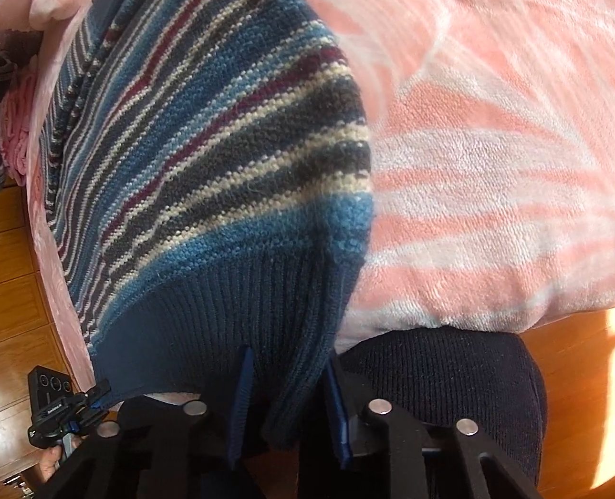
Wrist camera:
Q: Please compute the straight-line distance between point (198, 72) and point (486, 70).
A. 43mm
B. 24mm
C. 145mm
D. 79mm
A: C. 145mm
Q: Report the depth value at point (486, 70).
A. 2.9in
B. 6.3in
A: A. 2.9in
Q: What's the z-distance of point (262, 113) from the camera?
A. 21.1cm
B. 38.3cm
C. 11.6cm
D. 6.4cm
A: C. 11.6cm
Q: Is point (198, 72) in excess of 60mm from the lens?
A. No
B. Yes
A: B. Yes
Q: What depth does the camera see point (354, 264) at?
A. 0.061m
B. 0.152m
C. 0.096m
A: C. 0.096m
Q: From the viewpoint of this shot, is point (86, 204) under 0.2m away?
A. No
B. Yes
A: A. No
